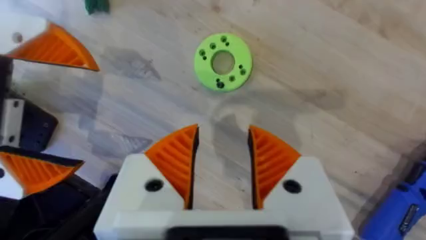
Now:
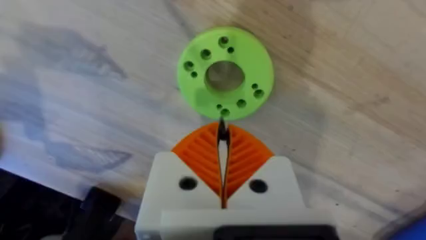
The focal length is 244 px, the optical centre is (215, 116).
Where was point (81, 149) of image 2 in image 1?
[115, 137]
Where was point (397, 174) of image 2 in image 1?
[350, 155]
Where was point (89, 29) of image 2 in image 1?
[144, 49]
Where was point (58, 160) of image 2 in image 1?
[95, 148]
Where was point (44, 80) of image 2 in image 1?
[107, 81]
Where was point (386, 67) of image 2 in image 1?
[318, 71]
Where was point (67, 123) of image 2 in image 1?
[112, 114]
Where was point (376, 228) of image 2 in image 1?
[351, 217]
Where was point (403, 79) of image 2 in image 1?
[331, 79]
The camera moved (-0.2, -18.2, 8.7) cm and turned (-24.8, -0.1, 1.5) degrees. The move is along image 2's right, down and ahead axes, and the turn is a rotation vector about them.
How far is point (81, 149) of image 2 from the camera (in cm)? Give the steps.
In image 1: (115, 137)
Lens distortion: small
With the camera's turn undone = (115, 137) rotated by (24.8, 0.1, -1.5) degrees = (109, 31)
Shift in y = 31 - 149 = -118 px
Pixels from centre = 31 - 116 = -85 px
Depth = (focal length × move down - pixels from centre × move ahead) / shift = (244 × (-18.2) - (-85) × 8.7) / (-118) = (-4440.8 - (-739.5)) / (-118) = -3701.3 / (-118) = 31.4 cm
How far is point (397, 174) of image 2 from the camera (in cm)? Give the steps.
In image 1: (350, 155)
Lens distortion: small
With the camera's turn undone = (350, 155) rotated by (24.8, 0.1, -1.5) degrees = (354, 44)
Shift in y = 44 - 174 = -130 px
Pixels from centre = 44 - 116 = -72 px
Depth = (focal length × move down - pixels from centre × move ahead) / shift = (244 × (-18.2) - (-72) × 8.7) / (-130) = (-4440.8 - (-626.4)) / (-130) = -3814.4 / (-130) = 29.3 cm
